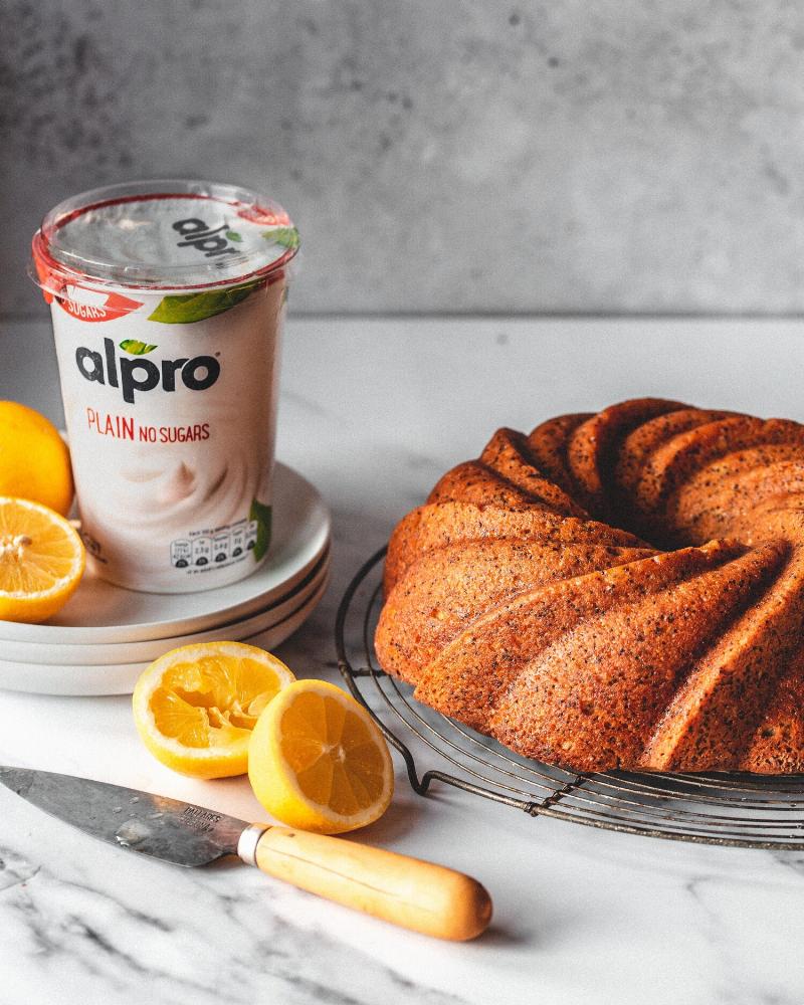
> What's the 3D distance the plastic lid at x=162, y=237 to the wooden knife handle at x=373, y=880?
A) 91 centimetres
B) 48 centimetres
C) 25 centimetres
C
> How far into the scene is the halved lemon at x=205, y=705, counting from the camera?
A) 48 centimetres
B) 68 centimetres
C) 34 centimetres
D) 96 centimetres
B
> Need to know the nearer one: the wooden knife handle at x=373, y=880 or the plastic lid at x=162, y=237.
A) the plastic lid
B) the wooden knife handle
B
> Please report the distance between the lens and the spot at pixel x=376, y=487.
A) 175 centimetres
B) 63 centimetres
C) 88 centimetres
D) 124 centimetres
C
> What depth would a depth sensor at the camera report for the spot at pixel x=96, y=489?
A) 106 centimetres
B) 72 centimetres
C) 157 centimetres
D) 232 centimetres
B
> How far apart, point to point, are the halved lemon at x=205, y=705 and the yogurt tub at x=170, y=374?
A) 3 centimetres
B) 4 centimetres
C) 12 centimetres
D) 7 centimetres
C
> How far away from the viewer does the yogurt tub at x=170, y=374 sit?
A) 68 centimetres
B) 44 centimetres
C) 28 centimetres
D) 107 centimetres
A
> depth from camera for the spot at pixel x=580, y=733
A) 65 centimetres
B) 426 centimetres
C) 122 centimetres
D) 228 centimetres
A
